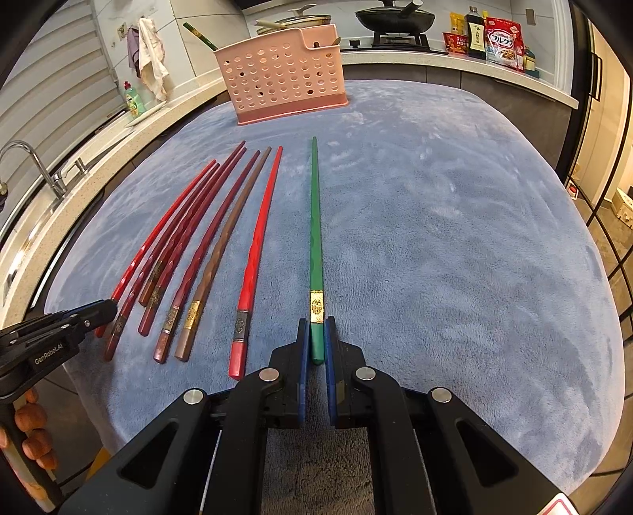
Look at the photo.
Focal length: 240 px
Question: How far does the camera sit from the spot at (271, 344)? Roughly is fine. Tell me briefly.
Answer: 125 millimetres, roughly.

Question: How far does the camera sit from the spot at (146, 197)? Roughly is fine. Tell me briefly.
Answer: 261 millimetres, roughly.

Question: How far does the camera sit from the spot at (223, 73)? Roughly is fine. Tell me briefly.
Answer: 269 millimetres, roughly.

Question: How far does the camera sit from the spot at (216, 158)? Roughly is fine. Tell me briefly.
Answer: 275 millimetres, roughly.

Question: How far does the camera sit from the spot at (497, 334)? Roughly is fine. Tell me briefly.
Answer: 103 millimetres, roughly.

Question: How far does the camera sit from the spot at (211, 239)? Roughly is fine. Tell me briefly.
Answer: 181 millimetres, roughly.

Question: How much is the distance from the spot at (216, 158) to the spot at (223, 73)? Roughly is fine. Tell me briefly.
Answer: 157 millimetres

